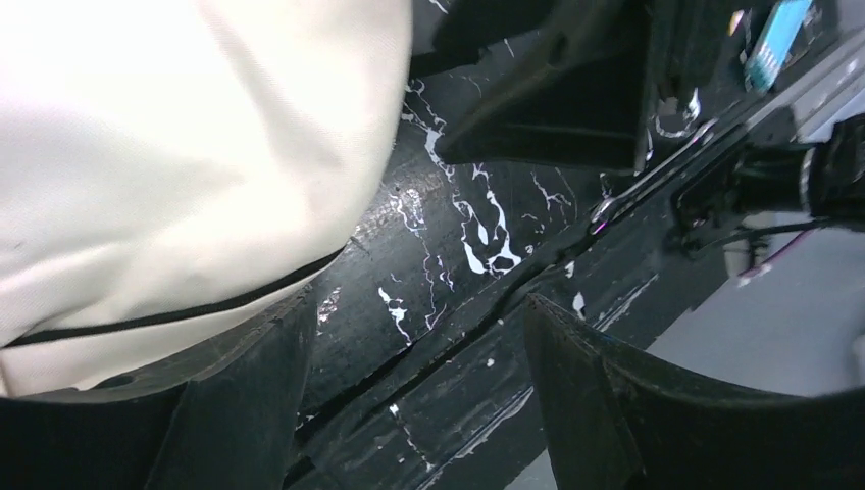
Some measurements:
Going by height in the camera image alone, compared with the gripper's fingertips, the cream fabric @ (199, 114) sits higher.
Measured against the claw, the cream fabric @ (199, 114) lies left.
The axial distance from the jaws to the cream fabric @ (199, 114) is 65 millimeters.
